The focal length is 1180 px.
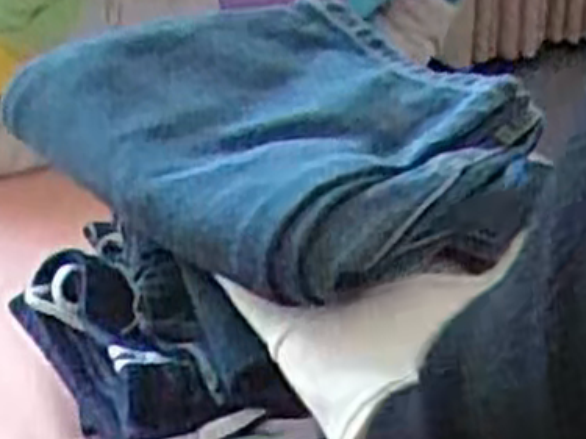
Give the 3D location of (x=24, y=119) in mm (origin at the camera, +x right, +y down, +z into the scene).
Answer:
(-153, -57, 689)

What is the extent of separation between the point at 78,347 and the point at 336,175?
0.206 metres

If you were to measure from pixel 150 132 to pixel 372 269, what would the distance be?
0.156 meters

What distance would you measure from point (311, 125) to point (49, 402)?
28.7 centimetres

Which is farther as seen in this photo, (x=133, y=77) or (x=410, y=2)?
(x=410, y=2)

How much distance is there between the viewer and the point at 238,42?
2.433 feet

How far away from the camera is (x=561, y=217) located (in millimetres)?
617

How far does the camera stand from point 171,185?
60.5cm

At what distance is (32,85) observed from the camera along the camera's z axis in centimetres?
69.9

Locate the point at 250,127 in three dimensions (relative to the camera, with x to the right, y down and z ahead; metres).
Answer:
(-0.023, -0.051, 0.652)

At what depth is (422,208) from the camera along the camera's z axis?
0.578 metres

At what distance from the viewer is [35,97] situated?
2.261 ft

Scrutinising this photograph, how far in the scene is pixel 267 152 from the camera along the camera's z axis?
2.059 ft

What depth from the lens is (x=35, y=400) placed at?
2.662ft

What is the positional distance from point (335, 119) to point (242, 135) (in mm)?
53

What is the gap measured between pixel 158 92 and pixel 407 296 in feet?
0.613

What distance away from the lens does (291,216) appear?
0.559 metres

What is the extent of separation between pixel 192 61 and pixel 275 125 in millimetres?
73

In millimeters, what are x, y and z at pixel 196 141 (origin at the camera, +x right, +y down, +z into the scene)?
(-51, -42, 638)
